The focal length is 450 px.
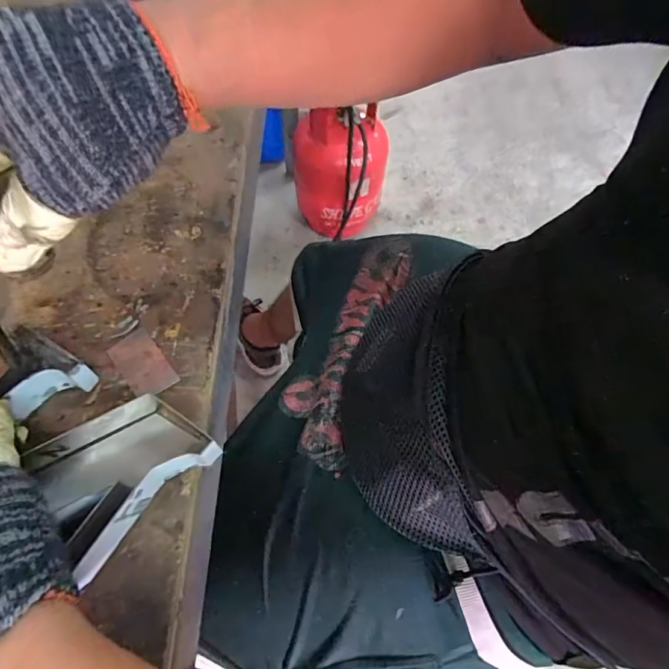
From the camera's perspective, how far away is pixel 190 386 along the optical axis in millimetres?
268

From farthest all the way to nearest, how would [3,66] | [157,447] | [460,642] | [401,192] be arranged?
[401,192], [460,642], [157,447], [3,66]

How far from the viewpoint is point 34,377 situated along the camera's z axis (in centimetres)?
24.1

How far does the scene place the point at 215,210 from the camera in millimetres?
331

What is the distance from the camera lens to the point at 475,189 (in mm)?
1423

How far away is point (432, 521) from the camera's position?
33.2 cm

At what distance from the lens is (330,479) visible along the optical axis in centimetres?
39.1

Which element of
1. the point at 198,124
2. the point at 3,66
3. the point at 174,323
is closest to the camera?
the point at 3,66

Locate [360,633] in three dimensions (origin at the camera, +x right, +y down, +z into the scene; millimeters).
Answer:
(19, 224, 336)

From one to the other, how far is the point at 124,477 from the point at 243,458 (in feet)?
0.647

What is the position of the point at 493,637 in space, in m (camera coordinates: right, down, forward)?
(0.118, 0.225, 0.335)

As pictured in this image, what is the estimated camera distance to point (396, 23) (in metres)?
0.237

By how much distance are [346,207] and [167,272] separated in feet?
3.029

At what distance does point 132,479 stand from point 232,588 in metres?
0.182

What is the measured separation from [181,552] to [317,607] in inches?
6.30

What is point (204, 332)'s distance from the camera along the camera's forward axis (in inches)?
11.23

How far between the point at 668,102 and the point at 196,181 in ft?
1.017

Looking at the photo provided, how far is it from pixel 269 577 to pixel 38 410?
0.702 ft

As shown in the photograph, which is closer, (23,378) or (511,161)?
(23,378)

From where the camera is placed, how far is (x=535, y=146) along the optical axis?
4.913ft

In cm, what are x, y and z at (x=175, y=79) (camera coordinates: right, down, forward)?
(-6.9, -11.1, 19.6)

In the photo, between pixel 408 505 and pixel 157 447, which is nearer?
pixel 157 447

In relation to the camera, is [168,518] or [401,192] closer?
[168,518]
